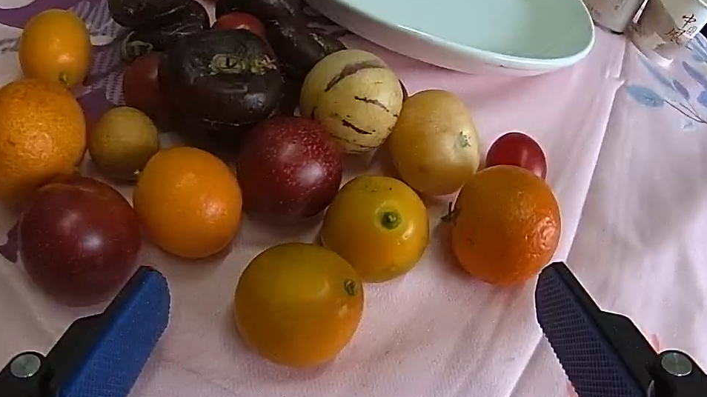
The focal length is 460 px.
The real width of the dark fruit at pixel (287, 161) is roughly 0.036 m.
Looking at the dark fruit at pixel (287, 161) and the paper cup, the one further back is the paper cup.
